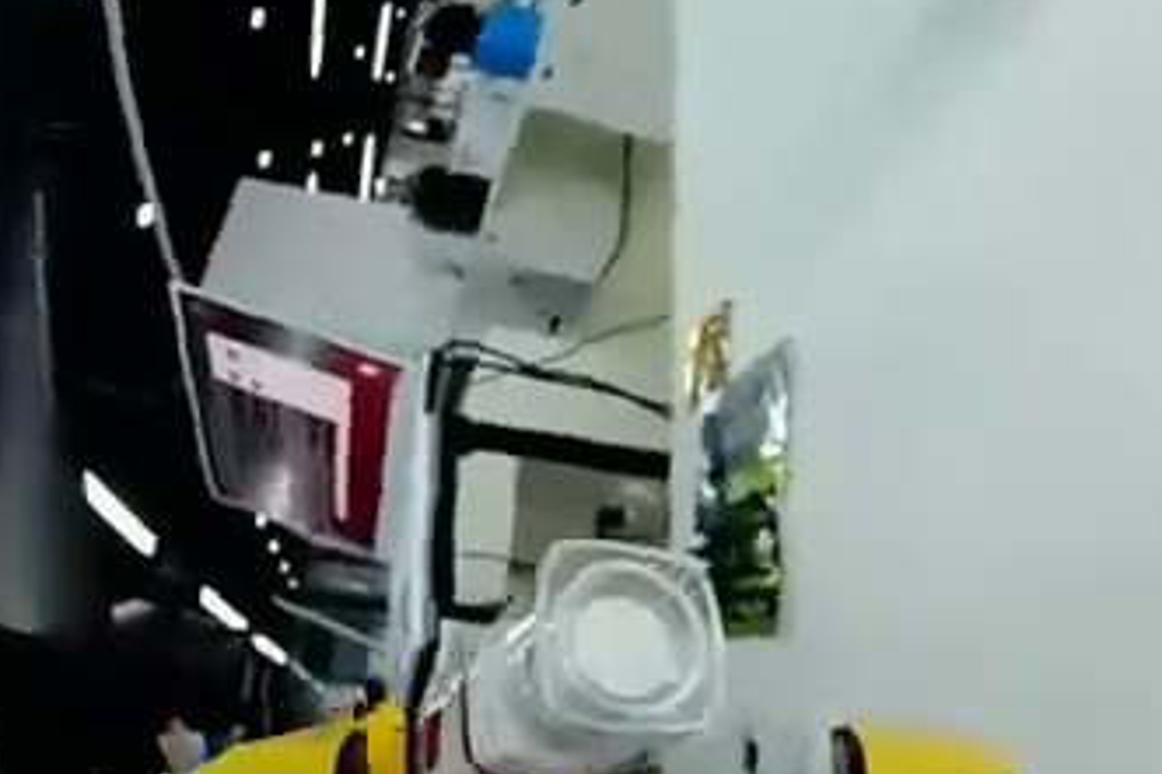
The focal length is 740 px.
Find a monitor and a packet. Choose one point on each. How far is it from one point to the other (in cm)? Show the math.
Monitor: pixel (295, 429), depth: about 69.0 cm
Packet: pixel (743, 534), depth: about 40.3 cm
Gap in the image plane: about 38.3 cm
Depth gap = 69.0 - 40.3 = 28.7 cm
Total distance = sqrt(gap in the image plane^2 + depth gap^2) = sqrt(38.3^2 + 28.7^2) = 47.9 cm
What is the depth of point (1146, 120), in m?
0.17
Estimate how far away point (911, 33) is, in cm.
31.2
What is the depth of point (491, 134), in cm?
334.3
